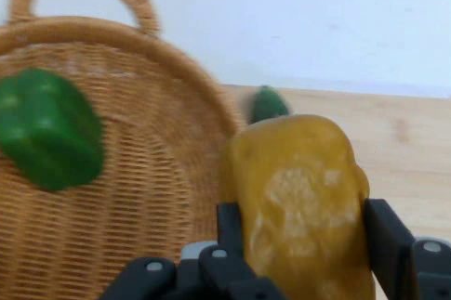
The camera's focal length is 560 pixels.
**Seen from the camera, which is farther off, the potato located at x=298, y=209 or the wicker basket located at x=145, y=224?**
the wicker basket

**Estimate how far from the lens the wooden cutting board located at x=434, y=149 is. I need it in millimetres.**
476 millimetres

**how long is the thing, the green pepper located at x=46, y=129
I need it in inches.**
3.9 inches

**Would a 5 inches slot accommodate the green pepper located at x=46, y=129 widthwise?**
yes

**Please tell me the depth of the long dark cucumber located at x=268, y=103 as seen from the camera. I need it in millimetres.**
444 millimetres

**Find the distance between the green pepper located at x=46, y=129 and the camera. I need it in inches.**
14.8 inches

